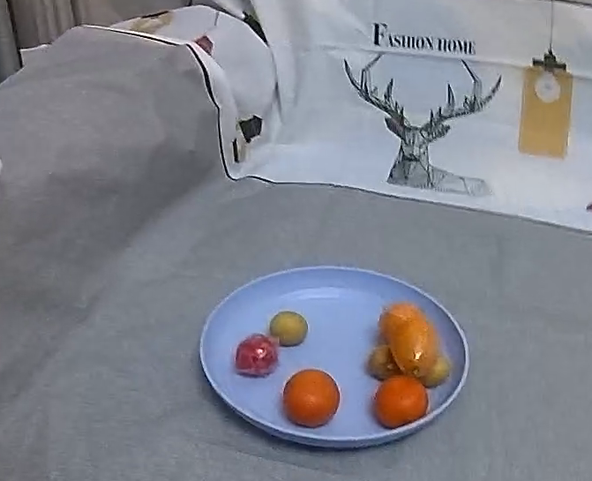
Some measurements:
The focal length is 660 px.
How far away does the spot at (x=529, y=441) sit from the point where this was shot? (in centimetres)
Approx. 43.3 cm.
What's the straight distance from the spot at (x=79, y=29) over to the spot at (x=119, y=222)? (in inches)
Approx. 11.9 in.
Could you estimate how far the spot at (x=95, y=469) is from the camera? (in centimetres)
Approx. 41.4 cm.
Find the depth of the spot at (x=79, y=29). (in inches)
Approx. 29.8 in.
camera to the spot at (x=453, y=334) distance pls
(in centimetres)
Approx. 50.6 cm.
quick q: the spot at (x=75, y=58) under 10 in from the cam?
No.
